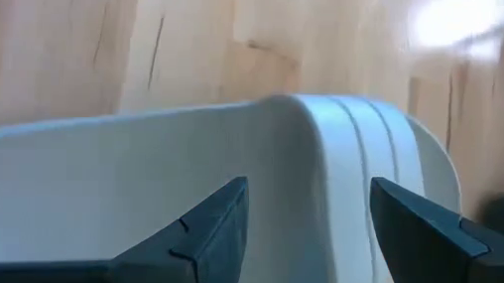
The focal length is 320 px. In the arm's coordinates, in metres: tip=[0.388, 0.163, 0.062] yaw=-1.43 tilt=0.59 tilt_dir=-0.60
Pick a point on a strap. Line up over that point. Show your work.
Strap: at (352, 157)
Going straight down, the gripper lands at: (277, 183)
Error right in the image ≈ 0.023 m
Error up in the image ≈ 0.011 m
Image right, in the arm's axes = (cos(yaw), sin(yaw)) = (cos(-1.43), sin(-1.43)) = (0.140, -0.990)
Image up, in the arm's axes = (-sin(yaw), cos(yaw)) = (0.990, 0.140)
Move = error right · image right + error up · image up = 0.023 · (0.140, -0.990) + 0.011 · (0.990, 0.140) = (0.014, -0.021) m
Goal = tip + move = (0.388, 0.163) + (0.014, -0.021) = (0.402, 0.142) m
Distance to move = √(0.014² + (-0.021)²) = 0.025 m
Lined up before moving (within 0.02 m)? 0.025 ≥ 0.02, so no
